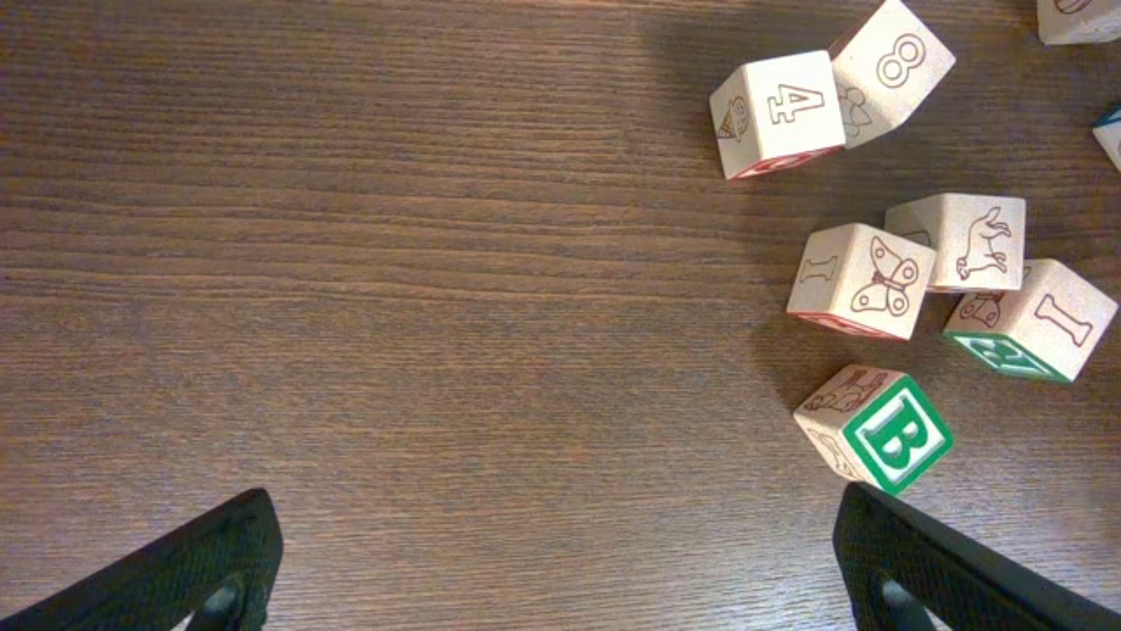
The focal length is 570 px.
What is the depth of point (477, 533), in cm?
19.8
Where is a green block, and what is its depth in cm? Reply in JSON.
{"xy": [897, 435], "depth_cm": 18.0}
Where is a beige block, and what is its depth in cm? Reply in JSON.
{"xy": [894, 60], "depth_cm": 17.8}
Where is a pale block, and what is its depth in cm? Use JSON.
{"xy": [1029, 330], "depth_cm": 18.5}
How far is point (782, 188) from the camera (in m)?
0.208
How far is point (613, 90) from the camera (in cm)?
20.2
